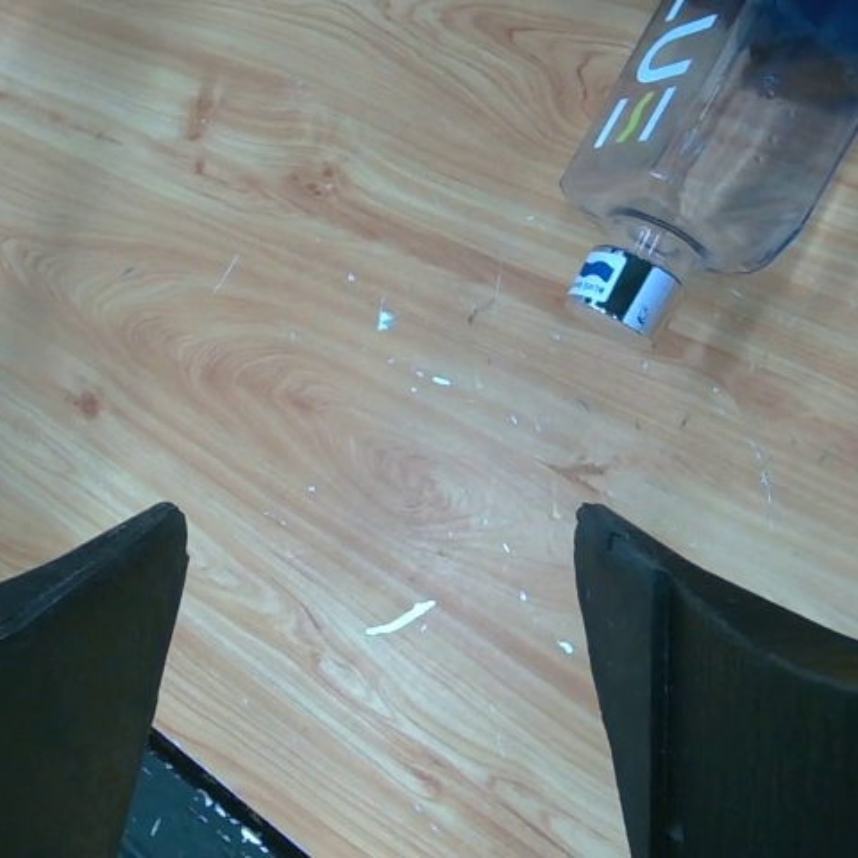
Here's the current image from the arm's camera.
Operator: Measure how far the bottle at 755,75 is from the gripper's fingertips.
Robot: Approximately 177 mm
